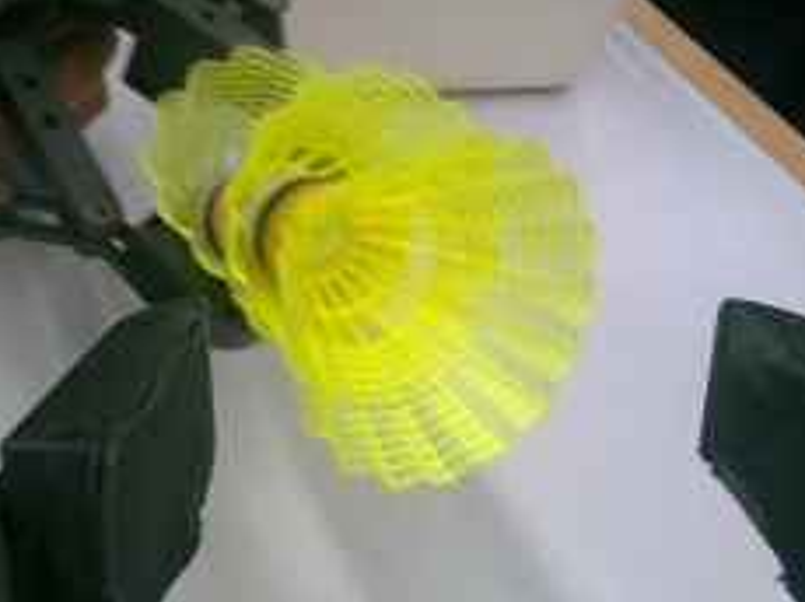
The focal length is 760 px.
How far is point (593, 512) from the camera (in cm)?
25.6
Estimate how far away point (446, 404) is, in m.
0.160
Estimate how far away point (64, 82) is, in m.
0.215
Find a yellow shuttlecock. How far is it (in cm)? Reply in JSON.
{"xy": [386, 225], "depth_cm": 16.7}
